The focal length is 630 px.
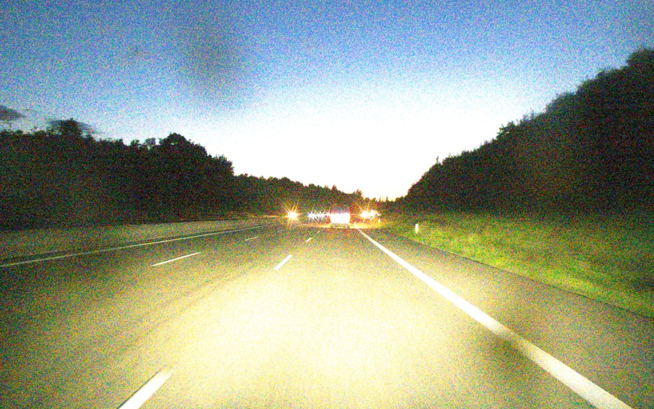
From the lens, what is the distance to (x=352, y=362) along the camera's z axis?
660 centimetres

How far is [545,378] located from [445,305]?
492 centimetres

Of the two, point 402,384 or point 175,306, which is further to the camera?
point 175,306

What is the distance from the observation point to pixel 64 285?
41.9ft

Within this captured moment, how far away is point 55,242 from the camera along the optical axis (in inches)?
915

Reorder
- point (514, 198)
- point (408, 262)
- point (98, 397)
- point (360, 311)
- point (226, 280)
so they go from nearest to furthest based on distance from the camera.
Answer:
point (98, 397) < point (360, 311) < point (226, 280) < point (408, 262) < point (514, 198)

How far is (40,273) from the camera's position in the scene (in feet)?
49.7

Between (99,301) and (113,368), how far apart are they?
4918 millimetres

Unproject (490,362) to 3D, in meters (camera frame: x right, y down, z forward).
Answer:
(1.71, 1.58, 6.58)

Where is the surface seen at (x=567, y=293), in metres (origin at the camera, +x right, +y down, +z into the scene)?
(4.90, 1.72, 12.74)

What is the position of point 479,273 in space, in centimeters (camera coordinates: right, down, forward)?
(415, 178, 1708)

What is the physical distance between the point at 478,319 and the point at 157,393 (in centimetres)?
549

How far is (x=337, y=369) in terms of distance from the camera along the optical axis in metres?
6.24

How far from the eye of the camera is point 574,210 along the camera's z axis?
26486 mm

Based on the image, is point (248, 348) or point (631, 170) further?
point (631, 170)

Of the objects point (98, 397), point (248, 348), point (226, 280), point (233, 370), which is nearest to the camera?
point (98, 397)

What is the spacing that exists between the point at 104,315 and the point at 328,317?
130 inches

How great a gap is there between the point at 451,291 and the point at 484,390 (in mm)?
7286

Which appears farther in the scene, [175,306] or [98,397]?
[175,306]

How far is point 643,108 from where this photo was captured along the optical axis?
3793 cm

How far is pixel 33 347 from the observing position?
7033 millimetres

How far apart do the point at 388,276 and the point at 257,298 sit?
17.0ft

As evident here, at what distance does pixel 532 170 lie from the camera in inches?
1847
